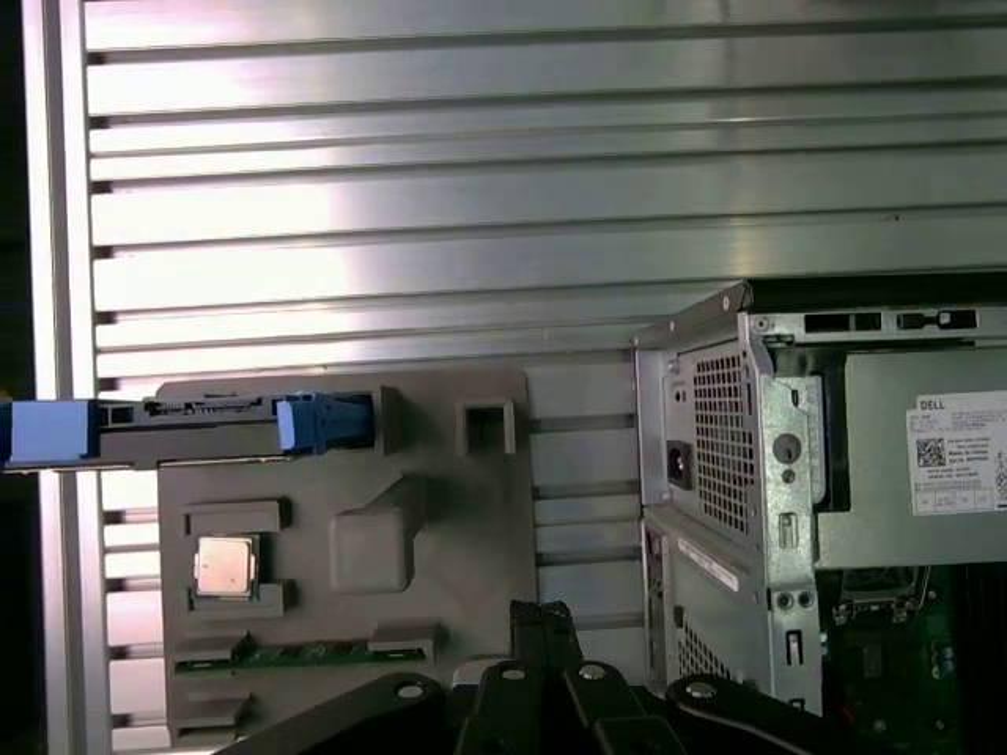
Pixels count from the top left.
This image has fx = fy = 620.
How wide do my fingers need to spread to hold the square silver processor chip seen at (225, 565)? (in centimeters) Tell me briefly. Close to 3.5 cm.
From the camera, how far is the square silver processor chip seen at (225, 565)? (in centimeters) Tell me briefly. I'd say 34.7 cm.
